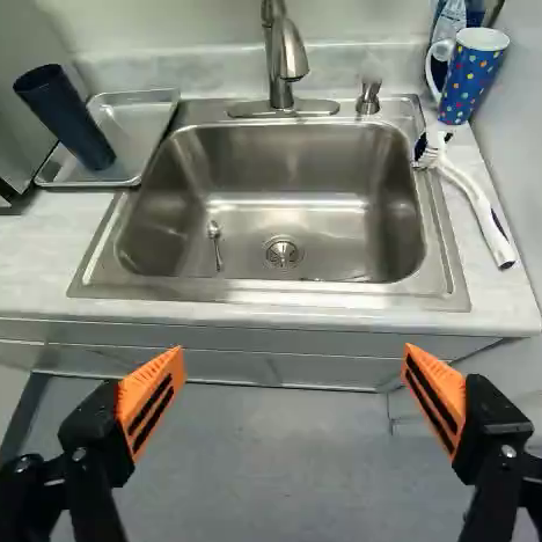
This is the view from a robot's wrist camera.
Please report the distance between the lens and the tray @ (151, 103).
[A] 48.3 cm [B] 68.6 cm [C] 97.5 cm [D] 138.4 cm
[B] 68.6 cm
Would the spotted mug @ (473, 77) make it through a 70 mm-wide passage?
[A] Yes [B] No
[B] No
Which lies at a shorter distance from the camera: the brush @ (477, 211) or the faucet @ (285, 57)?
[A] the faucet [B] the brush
[A] the faucet
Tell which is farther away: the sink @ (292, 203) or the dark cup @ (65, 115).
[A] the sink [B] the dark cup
[A] the sink
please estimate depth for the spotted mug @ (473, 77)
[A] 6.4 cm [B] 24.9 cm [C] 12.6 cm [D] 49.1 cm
[D] 49.1 cm
